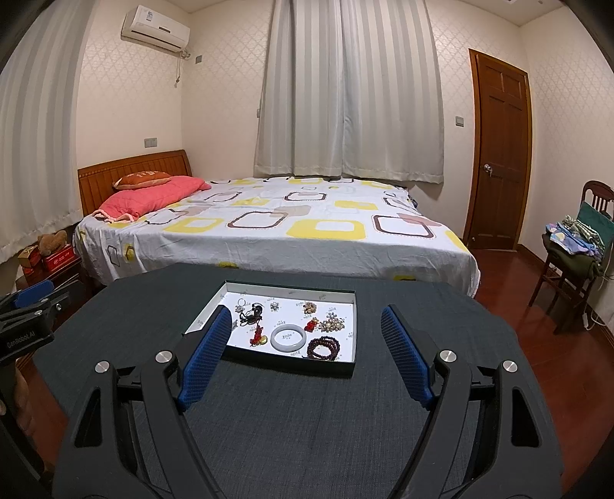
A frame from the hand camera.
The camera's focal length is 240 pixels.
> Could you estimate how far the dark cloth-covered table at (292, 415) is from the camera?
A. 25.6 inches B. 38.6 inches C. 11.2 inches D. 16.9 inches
C
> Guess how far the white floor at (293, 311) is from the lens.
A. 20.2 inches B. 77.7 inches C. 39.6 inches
A
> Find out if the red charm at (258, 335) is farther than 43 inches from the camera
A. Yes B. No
B
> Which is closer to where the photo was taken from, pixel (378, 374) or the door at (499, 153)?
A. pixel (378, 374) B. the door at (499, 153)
A
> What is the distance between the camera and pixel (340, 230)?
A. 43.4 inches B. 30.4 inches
B
